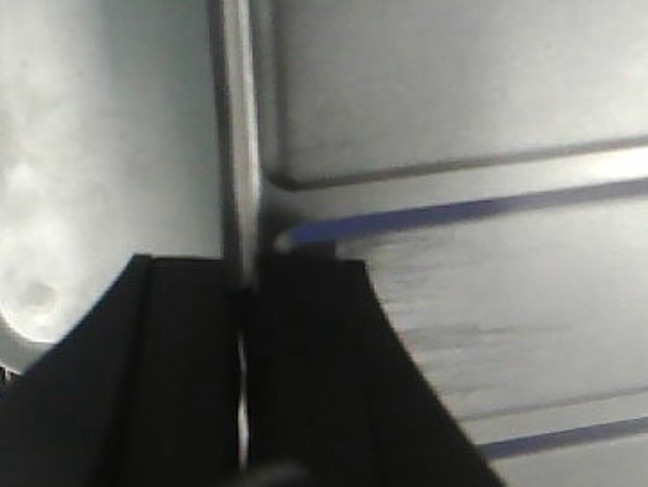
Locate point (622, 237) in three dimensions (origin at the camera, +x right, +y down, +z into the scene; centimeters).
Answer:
(4.7, -0.1, 14.9)

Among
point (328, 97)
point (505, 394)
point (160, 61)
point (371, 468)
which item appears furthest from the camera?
point (160, 61)

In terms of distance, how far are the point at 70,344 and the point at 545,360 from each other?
0.087 metres

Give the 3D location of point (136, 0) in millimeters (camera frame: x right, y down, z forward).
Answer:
(-75, -98, 345)

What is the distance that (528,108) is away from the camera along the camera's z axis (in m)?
0.135

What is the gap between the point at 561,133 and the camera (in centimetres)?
13.7

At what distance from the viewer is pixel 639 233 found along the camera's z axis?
0.491 feet

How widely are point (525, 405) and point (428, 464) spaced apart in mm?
79

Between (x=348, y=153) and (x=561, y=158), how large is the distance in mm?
34

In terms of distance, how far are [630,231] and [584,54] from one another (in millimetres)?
32

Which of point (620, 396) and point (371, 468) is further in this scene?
point (620, 396)

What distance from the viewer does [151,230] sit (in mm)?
351

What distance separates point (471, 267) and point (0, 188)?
0.250 m

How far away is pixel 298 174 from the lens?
0.123m

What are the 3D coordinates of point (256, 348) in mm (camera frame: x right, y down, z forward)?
(-8, 12, 101)

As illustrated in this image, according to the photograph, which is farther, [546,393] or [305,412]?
[546,393]

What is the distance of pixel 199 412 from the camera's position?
0.089 m

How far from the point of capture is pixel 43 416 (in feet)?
0.257

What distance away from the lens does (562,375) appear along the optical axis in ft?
0.508

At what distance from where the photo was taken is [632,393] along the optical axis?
0.159 m

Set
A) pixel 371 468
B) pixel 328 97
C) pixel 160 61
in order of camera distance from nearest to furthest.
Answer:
pixel 371 468, pixel 328 97, pixel 160 61

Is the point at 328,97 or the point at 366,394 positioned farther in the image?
the point at 328,97

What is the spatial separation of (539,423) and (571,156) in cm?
4.6
